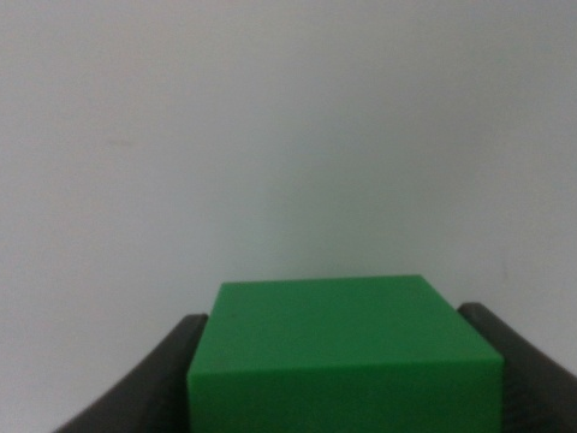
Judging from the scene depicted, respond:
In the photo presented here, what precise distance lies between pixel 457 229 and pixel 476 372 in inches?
2.57

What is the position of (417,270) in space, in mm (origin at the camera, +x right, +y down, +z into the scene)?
(37, 15, 153)

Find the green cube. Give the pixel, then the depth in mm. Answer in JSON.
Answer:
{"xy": [345, 354], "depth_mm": 96}

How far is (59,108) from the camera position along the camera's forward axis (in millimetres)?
140

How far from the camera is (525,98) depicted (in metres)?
0.145

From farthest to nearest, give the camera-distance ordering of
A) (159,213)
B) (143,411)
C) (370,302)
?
(159,213) > (370,302) > (143,411)

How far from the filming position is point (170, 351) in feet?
0.328

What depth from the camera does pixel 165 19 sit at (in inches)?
5.37

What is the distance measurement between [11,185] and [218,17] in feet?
0.221

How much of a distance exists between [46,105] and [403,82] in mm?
91

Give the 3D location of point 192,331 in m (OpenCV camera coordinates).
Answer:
(-0.019, 0.023, 0.109)

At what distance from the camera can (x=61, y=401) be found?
0.155 metres

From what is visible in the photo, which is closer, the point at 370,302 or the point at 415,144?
the point at 370,302

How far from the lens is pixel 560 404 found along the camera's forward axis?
0.250 feet

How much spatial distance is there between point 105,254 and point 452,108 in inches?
3.96

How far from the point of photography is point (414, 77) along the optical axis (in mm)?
143

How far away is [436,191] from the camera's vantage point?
0.149 m

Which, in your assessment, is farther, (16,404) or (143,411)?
(16,404)
